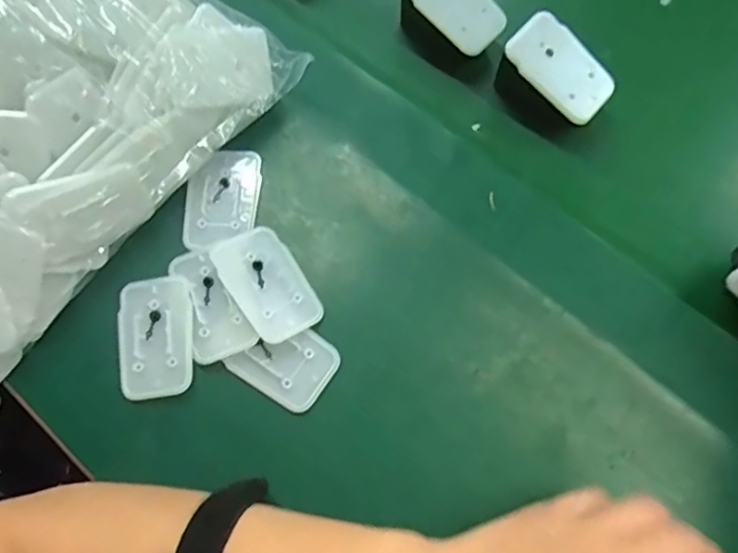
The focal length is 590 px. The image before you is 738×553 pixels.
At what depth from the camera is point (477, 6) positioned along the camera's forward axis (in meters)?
0.382

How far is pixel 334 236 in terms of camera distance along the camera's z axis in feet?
1.168

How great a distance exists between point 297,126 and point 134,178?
4.29 inches

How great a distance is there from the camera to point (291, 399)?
32.6 centimetres

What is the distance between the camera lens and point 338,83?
363mm

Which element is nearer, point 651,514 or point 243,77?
point 651,514

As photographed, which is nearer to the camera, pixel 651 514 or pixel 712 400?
pixel 651 514

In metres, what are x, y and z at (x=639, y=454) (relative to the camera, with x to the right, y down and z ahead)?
(0.143, 0.095, 0.325)

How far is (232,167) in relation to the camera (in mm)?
364

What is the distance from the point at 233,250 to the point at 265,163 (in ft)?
0.216

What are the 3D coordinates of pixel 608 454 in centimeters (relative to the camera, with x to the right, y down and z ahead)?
(12.6, 9.5, 32.2)

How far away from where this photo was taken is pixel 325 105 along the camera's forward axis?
367 mm

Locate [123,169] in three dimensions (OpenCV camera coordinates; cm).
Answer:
(-13.7, -6.0, 31.7)

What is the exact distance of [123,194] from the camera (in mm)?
321

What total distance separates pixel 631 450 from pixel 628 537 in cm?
7.8

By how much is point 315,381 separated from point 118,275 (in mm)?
133

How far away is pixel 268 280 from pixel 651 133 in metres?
0.582

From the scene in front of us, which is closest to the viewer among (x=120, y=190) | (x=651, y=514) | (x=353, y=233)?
(x=651, y=514)

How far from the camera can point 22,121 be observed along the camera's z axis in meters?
0.304

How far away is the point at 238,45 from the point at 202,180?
0.269ft

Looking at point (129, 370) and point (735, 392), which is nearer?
point (129, 370)

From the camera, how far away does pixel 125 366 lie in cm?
32.3

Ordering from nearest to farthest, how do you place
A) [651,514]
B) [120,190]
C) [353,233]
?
[651,514] → [120,190] → [353,233]
